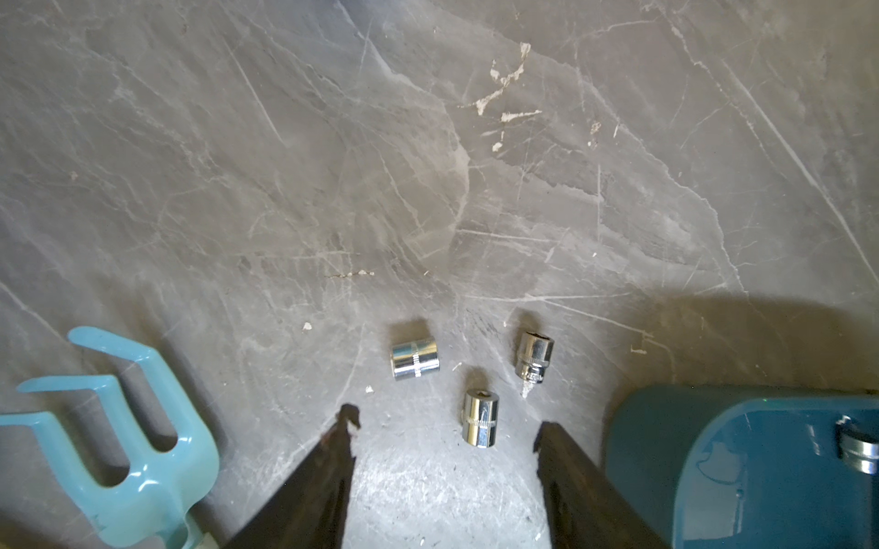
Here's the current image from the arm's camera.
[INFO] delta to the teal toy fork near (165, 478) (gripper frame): Left: 5 inches, down: 3 inches and forward: 1 inch
